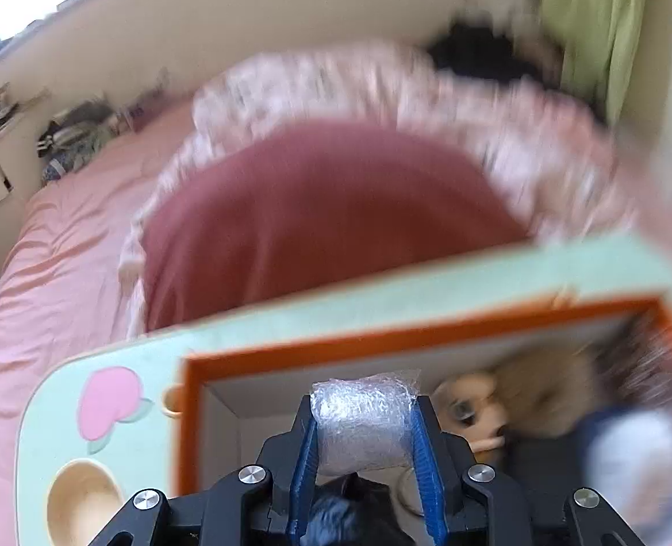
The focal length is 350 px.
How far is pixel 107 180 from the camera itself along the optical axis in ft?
2.716

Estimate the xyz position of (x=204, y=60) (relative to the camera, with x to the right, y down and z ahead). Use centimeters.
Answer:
(-45.2, -75.0, 101.6)

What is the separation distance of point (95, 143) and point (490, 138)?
116.5cm

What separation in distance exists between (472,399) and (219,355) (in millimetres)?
120

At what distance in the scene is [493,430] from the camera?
148 millimetres

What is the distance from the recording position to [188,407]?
0.128 metres

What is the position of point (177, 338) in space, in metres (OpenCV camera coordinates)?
(-0.102, 0.039, 0.212)

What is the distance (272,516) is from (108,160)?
1193mm

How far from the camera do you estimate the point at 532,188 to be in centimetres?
46.4

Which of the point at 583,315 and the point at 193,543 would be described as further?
the point at 583,315

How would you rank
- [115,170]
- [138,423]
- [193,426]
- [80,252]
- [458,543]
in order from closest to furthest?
[458,543], [193,426], [138,423], [80,252], [115,170]

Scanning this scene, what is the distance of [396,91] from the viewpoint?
2.005 feet

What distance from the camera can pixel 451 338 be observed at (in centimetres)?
14.5

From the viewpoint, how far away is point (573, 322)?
0.149 metres

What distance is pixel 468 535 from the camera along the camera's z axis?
0.054 m

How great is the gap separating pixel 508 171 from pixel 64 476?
0.635 meters

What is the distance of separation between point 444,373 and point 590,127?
73.5 centimetres

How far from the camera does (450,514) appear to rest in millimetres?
59

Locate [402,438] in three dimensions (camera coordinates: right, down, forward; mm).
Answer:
(20, 50, 99)

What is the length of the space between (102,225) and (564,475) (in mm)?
876

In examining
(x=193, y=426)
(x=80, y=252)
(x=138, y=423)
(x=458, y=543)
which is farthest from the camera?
(x=80, y=252)

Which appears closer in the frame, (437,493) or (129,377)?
(437,493)

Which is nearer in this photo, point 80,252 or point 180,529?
point 180,529
